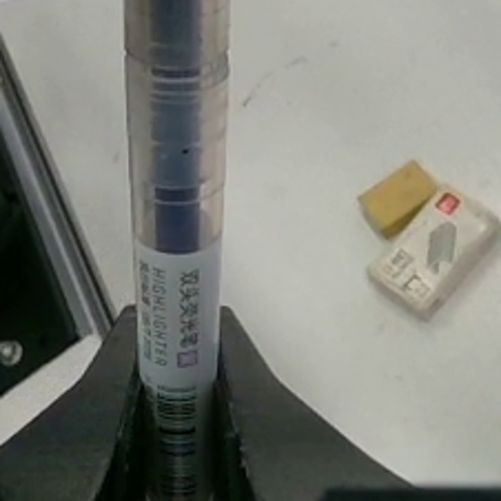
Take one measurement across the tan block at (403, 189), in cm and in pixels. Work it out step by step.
Physical size ≈ 3.5 cm
Edges: (370, 223), (425, 168)
Size in the image = sqrt((425 - 370)^2 + (223 - 168)^2) = 78 px
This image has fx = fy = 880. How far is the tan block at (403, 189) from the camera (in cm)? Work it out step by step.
Distance from the camera = focal length * physical size / size in the image = 880 * 3.5 / 78 = 39.5 cm
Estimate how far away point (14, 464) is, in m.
0.083
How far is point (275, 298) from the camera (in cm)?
41.4
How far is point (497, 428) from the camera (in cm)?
34.6
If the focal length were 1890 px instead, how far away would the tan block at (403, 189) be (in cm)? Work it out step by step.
Distance from the camera = focal length * physical size / size in the image = 1890 * 3.5 / 78 = 84.8 cm
